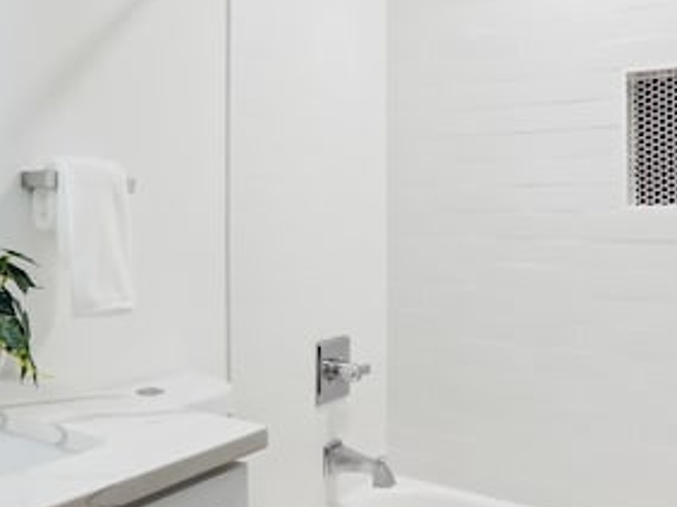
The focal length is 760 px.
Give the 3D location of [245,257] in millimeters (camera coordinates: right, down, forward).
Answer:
(-238, 8, 1891)

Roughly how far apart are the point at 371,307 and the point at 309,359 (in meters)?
0.39

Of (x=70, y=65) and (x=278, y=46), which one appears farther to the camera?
(x=278, y=46)

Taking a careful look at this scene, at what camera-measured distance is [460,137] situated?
241 centimetres

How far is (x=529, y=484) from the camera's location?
2355mm

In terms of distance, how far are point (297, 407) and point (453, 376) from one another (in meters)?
0.59

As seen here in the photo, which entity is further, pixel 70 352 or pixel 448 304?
pixel 448 304

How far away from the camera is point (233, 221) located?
6.06 ft

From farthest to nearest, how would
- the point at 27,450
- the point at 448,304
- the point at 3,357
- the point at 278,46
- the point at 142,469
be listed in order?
the point at 448,304 > the point at 278,46 > the point at 3,357 > the point at 27,450 > the point at 142,469

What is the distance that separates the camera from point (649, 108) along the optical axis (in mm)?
2192

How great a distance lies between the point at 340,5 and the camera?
2283 mm

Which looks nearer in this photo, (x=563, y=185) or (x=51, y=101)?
(x=51, y=101)

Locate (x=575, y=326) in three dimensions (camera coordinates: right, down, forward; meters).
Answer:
(0.65, 0.20, 2.29)

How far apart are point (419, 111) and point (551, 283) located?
0.66 metres

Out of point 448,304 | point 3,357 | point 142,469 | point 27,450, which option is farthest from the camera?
point 448,304

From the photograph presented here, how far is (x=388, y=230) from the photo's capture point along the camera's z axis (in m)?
2.54

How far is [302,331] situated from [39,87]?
1046 mm

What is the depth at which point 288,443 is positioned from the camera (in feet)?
6.72

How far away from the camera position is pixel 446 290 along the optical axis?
2.45m

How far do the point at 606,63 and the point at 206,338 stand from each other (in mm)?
1343

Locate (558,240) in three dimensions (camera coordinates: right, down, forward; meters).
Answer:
(0.61, -0.04, 2.30)

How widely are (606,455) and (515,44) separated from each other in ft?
3.92

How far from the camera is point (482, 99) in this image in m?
2.38
